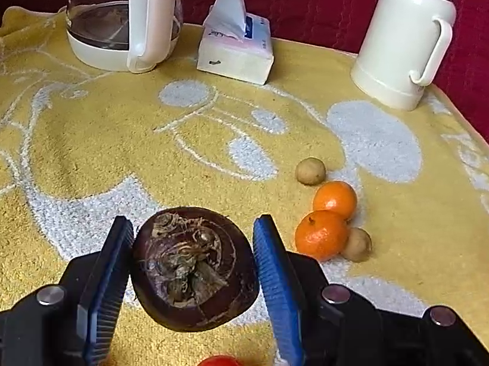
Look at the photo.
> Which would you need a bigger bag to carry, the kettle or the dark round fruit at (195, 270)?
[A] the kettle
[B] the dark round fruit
[A]
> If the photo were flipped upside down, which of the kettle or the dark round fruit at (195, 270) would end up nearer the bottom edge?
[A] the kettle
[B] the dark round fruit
[A]
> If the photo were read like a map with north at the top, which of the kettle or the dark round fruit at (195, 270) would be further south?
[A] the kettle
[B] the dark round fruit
[B]
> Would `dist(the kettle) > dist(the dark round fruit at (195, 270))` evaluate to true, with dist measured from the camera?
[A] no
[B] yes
[B]
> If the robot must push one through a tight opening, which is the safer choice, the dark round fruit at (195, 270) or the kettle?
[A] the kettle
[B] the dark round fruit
[B]
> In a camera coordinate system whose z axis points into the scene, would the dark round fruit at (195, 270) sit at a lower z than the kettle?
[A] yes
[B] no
[A]
